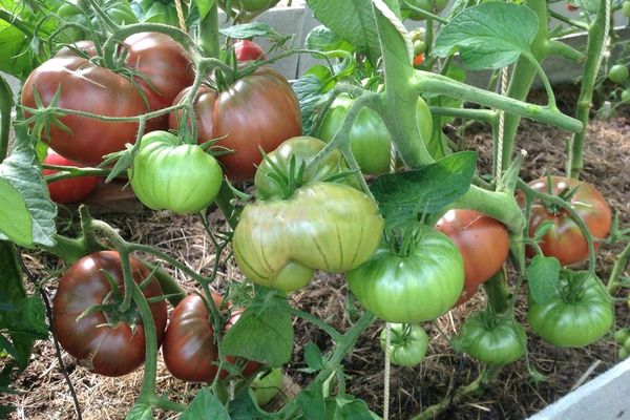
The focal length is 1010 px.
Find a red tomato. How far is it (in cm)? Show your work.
Pixel: (247, 119)
Opposite edges: (171, 128), (296, 99)
Span in the image = √((296 - 171)² + (128 - 99)²) = 128 px
Real span ≈ 9.5 cm
Depth = focal length · real span / span in the image = 1010 · 9.5 / 128 = 75.0 cm
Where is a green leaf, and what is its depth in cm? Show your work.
Pixel: (423, 188)
Opposite edges: (380, 207), (476, 164)
Span in the image = √((476 - 380)² + (207 - 164)²) = 105 px
Real span ≈ 7.7 cm
Depth = focal length · real span / span in the image = 1010 · 7.7 / 105 = 74.1 cm
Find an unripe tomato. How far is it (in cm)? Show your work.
Pixel: (173, 174)
Opposite edges: (133, 158), (216, 193)
Span in the image = √((216 - 133)² + (193 - 158)²) = 90 px
Real span ≈ 6.3 cm
Depth = focal length · real span / span in the image = 1010 · 6.3 / 90 = 70.7 cm
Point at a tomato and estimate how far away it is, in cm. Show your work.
Pixel: (307, 234)
Opposite edges: (234, 255), (379, 214)
Span in the image = √((379 - 234)² + (255 - 214)²) = 151 px
Real span ≈ 9.9 cm
Depth = focal length · real span / span in the image = 1010 · 9.9 / 151 = 66.2 cm
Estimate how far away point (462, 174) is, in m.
0.738
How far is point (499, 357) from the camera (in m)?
1.064
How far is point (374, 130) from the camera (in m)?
0.784
